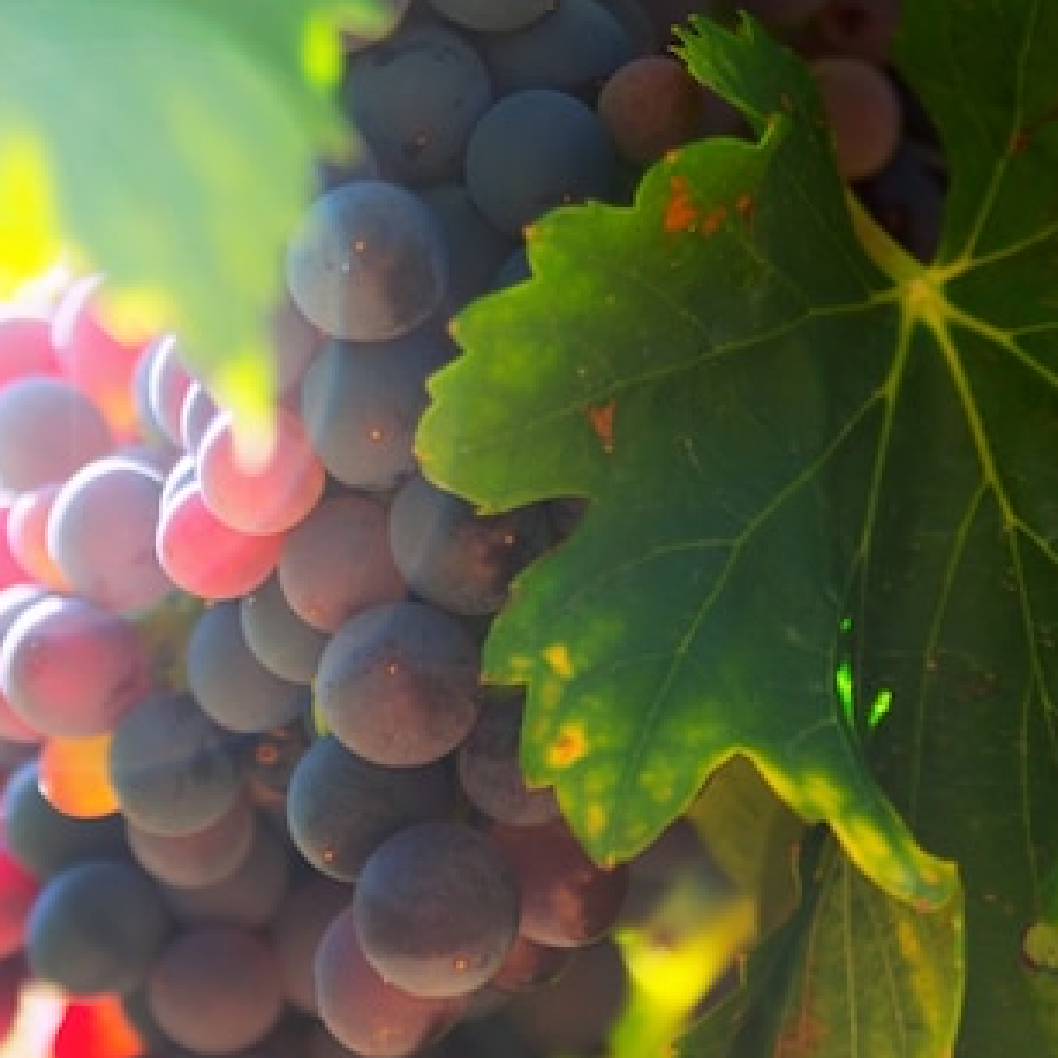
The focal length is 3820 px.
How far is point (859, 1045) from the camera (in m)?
0.325
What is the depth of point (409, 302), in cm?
32.6
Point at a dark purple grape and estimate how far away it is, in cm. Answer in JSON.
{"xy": [437, 911], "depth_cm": 33.6}
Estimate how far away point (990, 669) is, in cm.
33.7
